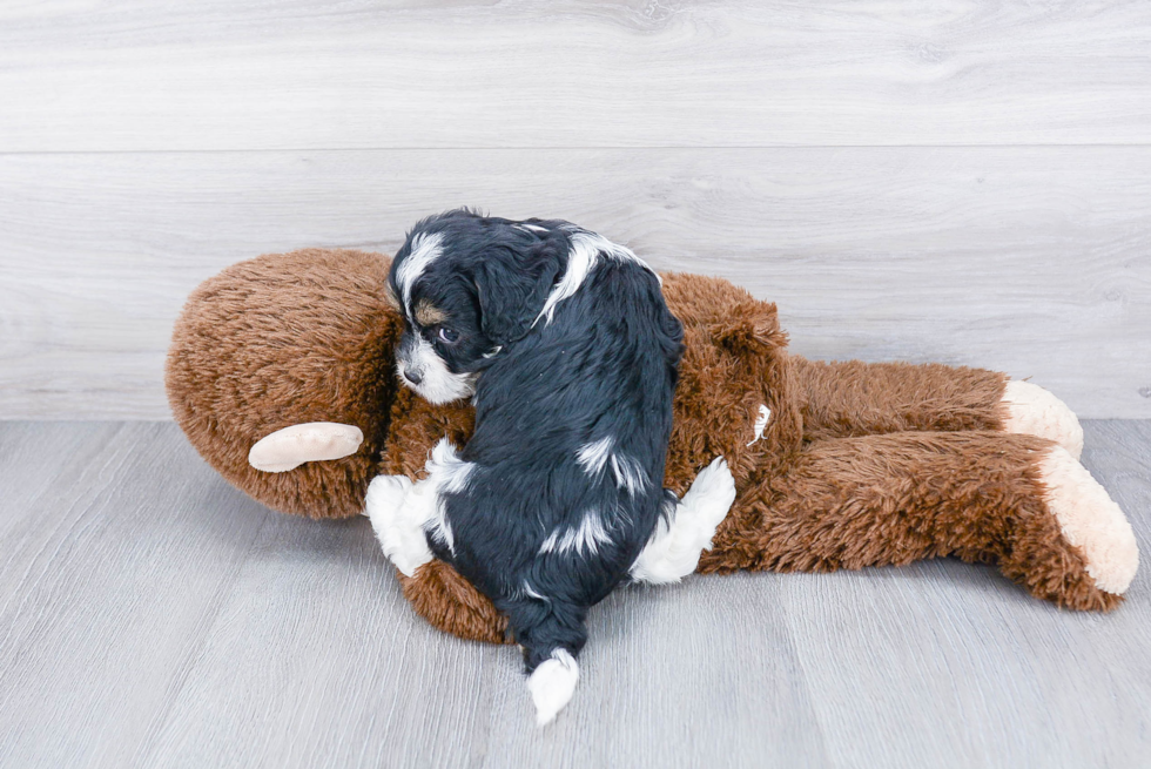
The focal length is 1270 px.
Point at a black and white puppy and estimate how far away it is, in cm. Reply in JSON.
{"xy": [543, 429], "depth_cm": 76.0}
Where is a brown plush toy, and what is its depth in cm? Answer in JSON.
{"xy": [731, 398], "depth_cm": 84.3}
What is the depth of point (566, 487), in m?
0.759
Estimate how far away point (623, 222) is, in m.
0.985
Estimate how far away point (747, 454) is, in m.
0.849
